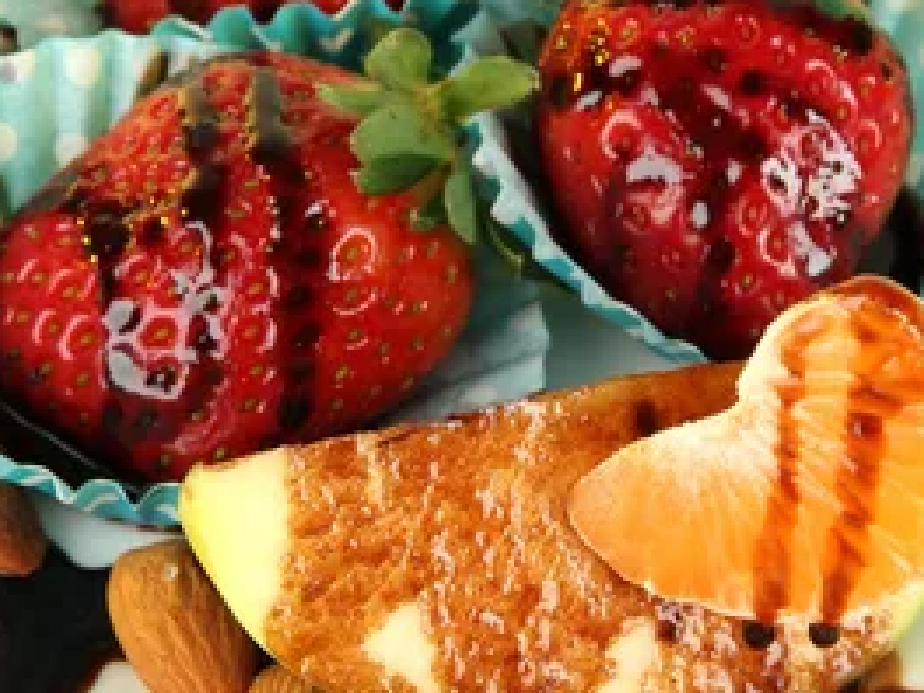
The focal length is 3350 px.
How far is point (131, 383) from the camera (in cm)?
29.9
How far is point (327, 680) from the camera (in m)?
0.289
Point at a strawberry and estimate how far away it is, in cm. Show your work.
Pixel: (243, 257)
Endpoints: (5, 397), (530, 82)
Size in the image = sqrt((530 - 5)^2 + (397 - 82)^2) = 612 px
Physical size ≈ 5.5 cm
Depth = focal length * physical size / size in the image = 3350 * 5.5 / 612 = 30.1 cm
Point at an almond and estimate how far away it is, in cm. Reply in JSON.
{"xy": [180, 631], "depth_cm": 29.3}
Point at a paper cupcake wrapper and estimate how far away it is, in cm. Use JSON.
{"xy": [5, 169], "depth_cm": 31.7}
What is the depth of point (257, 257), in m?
0.295
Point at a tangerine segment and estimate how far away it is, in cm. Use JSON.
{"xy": [810, 470], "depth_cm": 28.7}
